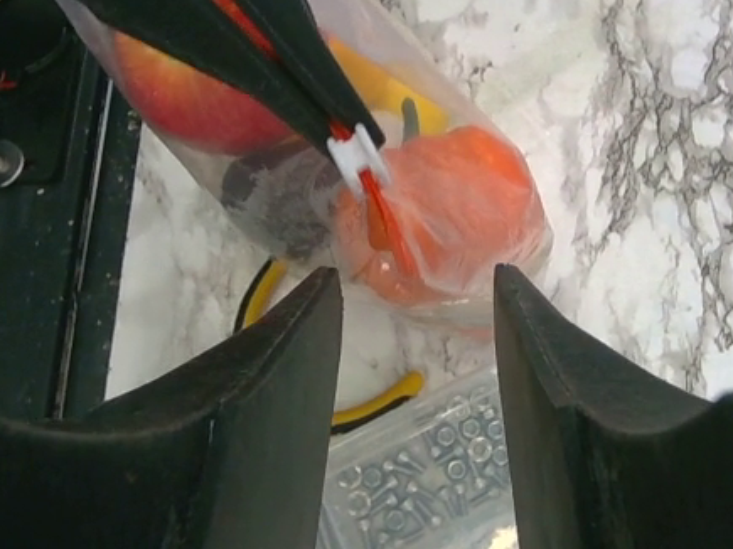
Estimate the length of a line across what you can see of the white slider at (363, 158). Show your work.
Physical span ≈ 1.0 cm
Opposite edges: (338, 171), (378, 151)
Span in the image = √((378 − 338)² + (171 − 151)²) = 45 px
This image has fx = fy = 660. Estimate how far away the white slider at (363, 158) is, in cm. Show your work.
Depth = focal length × physical span / span in the image = 660 × 1.0 / 45 = 14.7 cm
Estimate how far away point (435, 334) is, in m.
0.380
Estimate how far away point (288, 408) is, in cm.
9.3
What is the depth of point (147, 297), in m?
0.382
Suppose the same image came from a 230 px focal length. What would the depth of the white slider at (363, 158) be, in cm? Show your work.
Depth = focal length × physical span / span in the image = 230 × 1.0 / 45 = 5.1 cm
